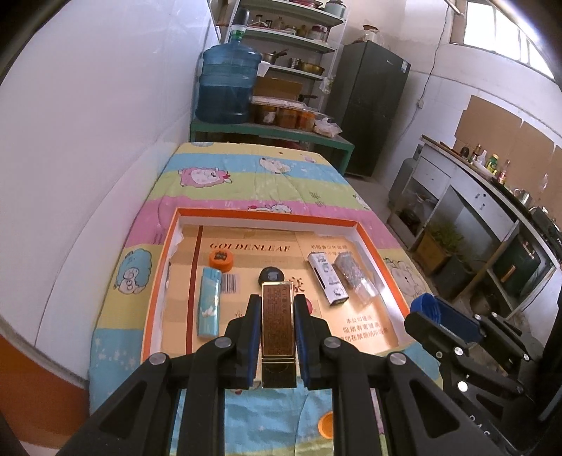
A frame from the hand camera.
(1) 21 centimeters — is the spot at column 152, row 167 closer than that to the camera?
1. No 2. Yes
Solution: 1. No
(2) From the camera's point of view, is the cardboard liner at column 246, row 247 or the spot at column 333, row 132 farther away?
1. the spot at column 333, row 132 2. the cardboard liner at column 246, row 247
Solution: 1. the spot at column 333, row 132
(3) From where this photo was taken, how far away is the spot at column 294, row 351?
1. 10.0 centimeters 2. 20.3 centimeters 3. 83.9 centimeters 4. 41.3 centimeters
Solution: 1. 10.0 centimeters
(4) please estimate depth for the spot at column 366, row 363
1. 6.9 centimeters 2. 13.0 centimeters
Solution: 1. 6.9 centimeters
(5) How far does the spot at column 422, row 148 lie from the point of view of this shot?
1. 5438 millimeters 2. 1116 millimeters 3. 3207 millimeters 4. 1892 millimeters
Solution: 2. 1116 millimeters
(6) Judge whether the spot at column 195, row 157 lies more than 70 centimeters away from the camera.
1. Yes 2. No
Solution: 2. No
